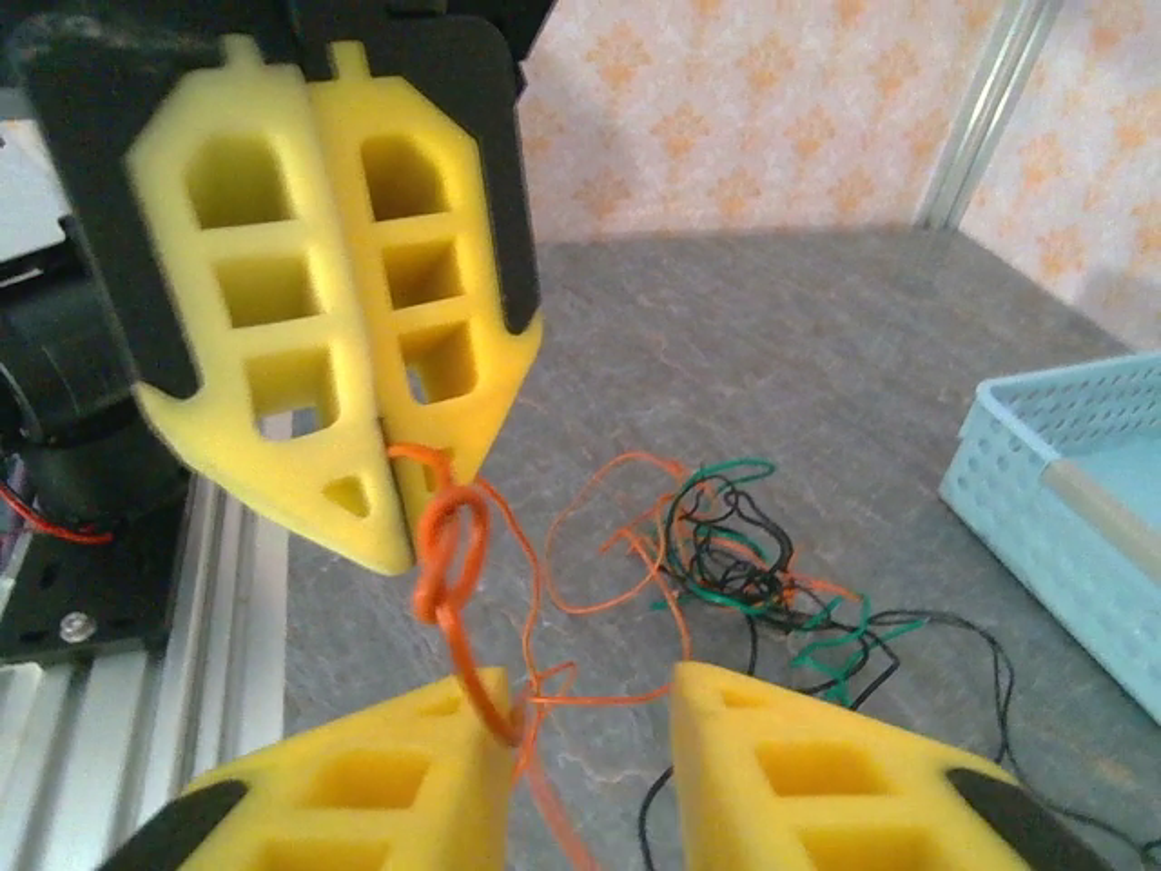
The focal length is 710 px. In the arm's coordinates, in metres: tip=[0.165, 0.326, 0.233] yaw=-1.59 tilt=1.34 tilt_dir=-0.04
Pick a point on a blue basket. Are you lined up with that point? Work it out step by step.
Blue basket: pixel (1054, 476)
Spot straight below the gripper: below the picture
Error right in the picture ≈ 0.248 m
Error up in the picture ≈ 0.210 m
Picture right, in the arm's axes = (cos(yaw), sin(yaw)) = (cos(-1.59), sin(-1.59)) = (-0.019, -1.000)
Picture up, in the arm's axes = (-sin(yaw), cos(yaw)) = (1.000, -0.019)
Move = error right × picture right + error up × picture up = 0.248 × (-0.019, -1.000) + 0.210 × (1.000, -0.019) = (0.205, -0.252) m
Goal = tip + move = (0.165, 0.326) + (0.205, -0.252) = (0.370, 0.074) m
Length of the move = √(0.205² + (-0.252)²) = 0.325 m
Lined up (within 0.02 m)? 0.325 ≥ 0.02, so no
